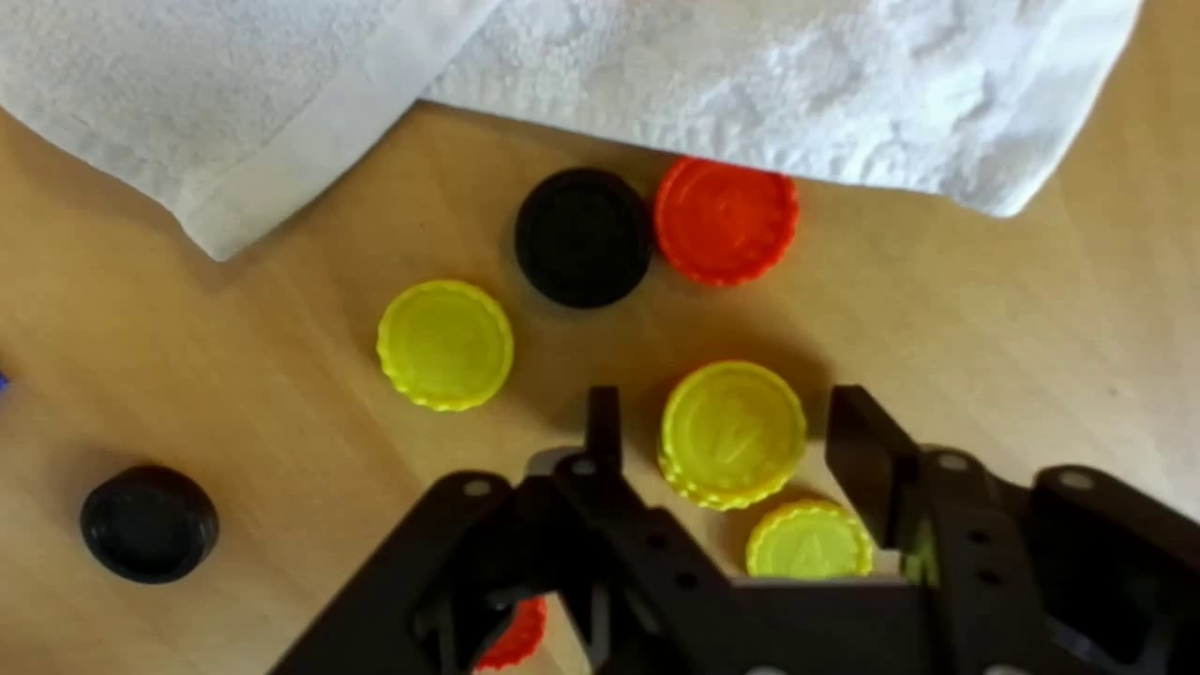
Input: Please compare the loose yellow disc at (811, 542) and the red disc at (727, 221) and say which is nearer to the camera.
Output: the red disc
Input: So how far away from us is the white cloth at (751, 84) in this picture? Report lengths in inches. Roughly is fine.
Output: 5 in
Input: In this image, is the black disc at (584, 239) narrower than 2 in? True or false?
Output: true
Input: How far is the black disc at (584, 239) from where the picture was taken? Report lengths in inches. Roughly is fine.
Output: 6 in
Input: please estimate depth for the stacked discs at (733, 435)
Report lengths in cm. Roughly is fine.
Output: 15 cm
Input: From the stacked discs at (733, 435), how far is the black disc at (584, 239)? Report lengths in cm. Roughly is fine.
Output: 6 cm
